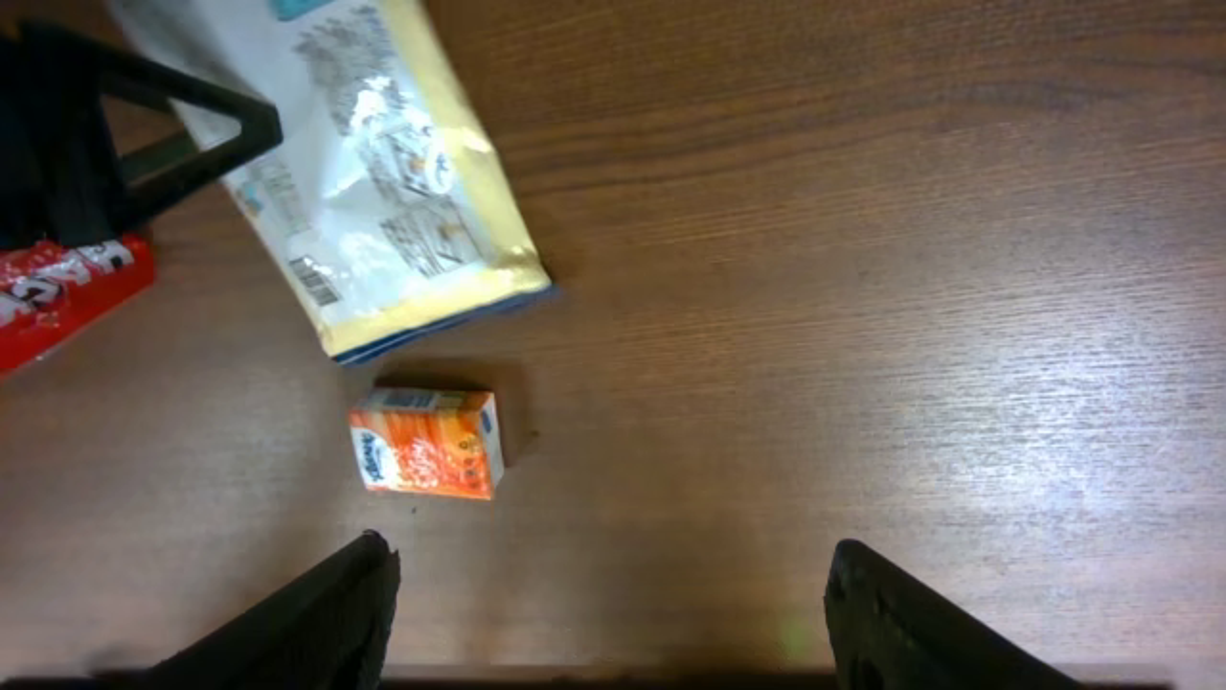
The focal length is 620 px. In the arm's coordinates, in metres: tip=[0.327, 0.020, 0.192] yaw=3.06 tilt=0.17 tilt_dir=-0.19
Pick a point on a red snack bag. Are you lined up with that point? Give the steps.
Red snack bag: at (66, 286)
Spot straight below the gripper: (686, 245)
Gap right in the image ≈ -0.285 m
Gap up in the image ≈ -0.022 m
Image right, in the arm's axes = (cos(yaw), sin(yaw)) = (cos(3.06), sin(3.06)) = (-0.997, 0.082)
Image up, in the arm's axes = (-sin(yaw), cos(yaw)) = (-0.082, -0.997)
Move = gap right × image right + gap up × image up = -0.285 × (-0.997, 0.082) + (-0.022) × (-0.082, -0.997) = (0.286, -0.001) m
Target = tip + move = (0.327, 0.020) + (0.286, -0.001) = (0.613, 0.019) m
Length of the move = √(0.286² + (-0.001)²) = 0.286 m
Lined up (within 0.02 m)? 0.286 ≥ 0.02, so no
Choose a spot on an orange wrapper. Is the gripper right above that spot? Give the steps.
Orange wrapper: at (428, 447)
Spot straight below the gripper: (686, 245)
Gap right in the image ≈ -0.123 m
Gap up in the image ≈ -0.104 m
Image right, in the arm's axes = (cos(yaw), sin(yaw)) = (cos(3.06), sin(3.06)) = (-0.997, 0.082)
Image up, in the arm's axes = (-sin(yaw), cos(yaw)) = (-0.082, -0.997)
Move = gap right × image right + gap up × image up = -0.123 × (-0.997, 0.082) + (-0.104) × (-0.082, -0.997) = (0.131, 0.094) m
Target = tip + move = (0.327, 0.020) + (0.131, 0.094) = (0.458, 0.114) m
Length of the move = √(0.131² + 0.094²) = 0.161 m
Lined up (within 0.02 m)? 0.161 ≥ 0.02, so no
